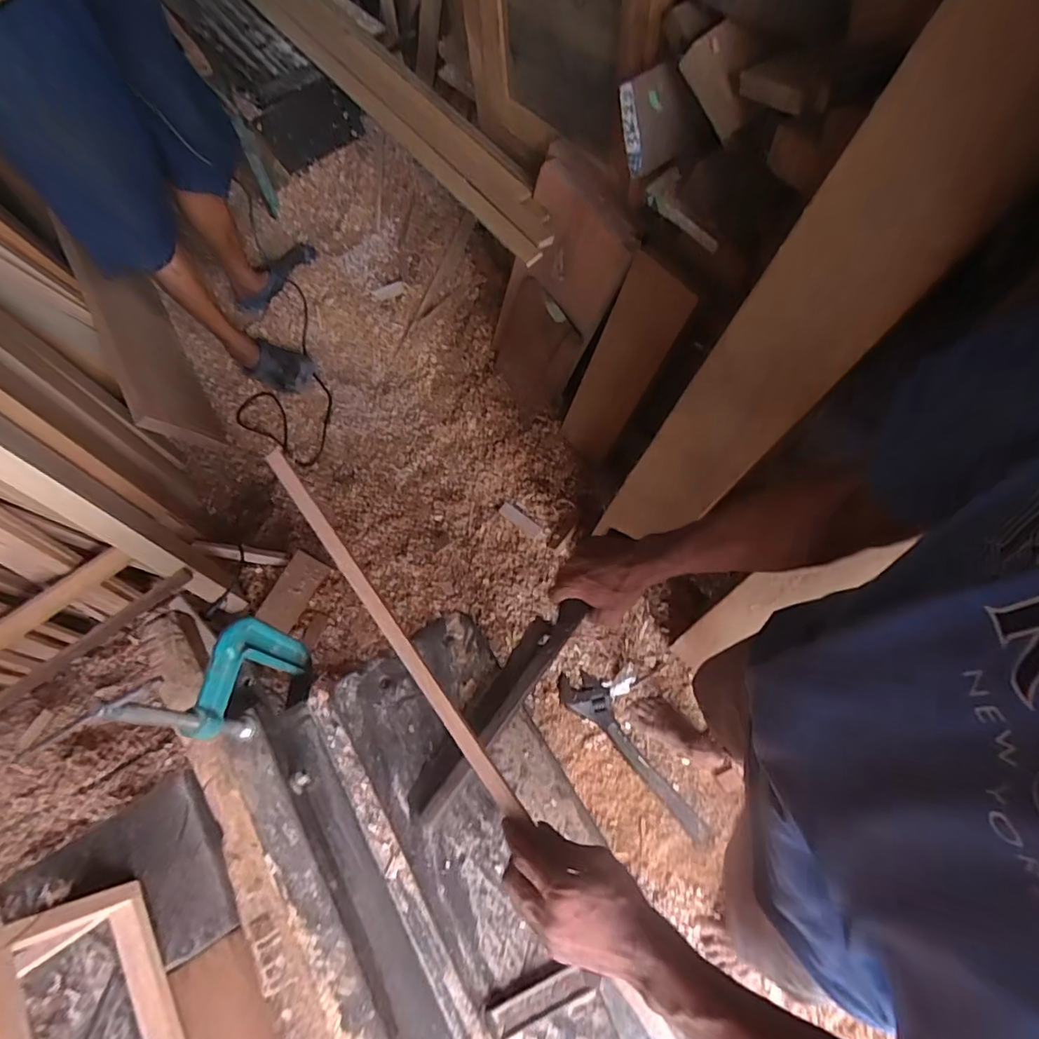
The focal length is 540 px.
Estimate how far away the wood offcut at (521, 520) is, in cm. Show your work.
Edge pixels: (501, 505), (542, 538)
Actual size: about 13.8 cm
Apparent size = sqrt((542 - 501)^2 + (538 - 505)^2) = 53 px
Depth = focal length * actual size / apparent size = 540 * 13.8 / 53 = 140.6 cm
